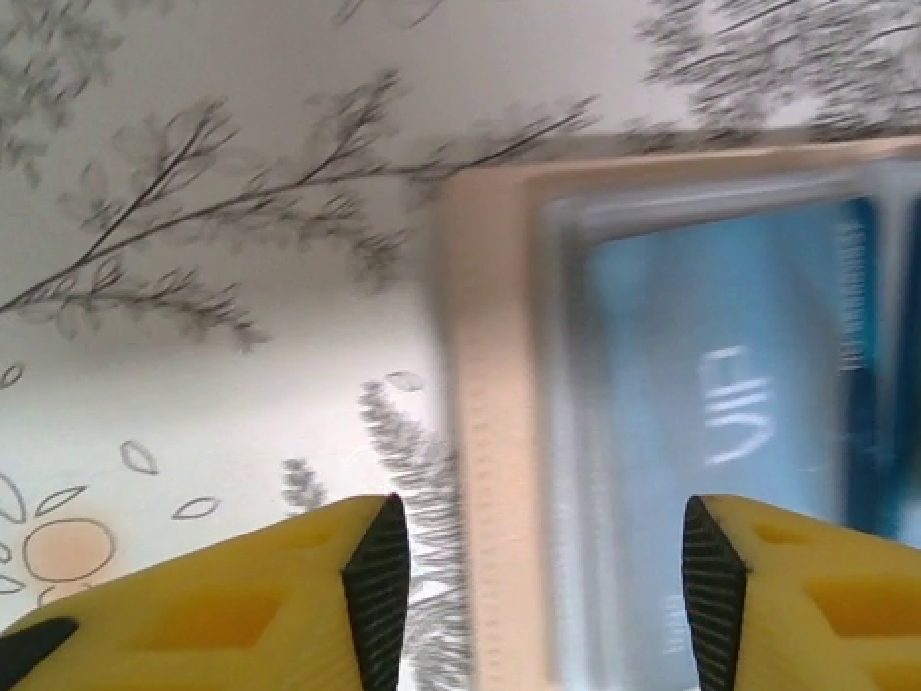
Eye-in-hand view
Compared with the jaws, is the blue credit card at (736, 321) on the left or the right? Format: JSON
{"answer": "right"}
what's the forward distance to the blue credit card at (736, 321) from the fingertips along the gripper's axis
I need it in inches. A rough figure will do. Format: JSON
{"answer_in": 2}
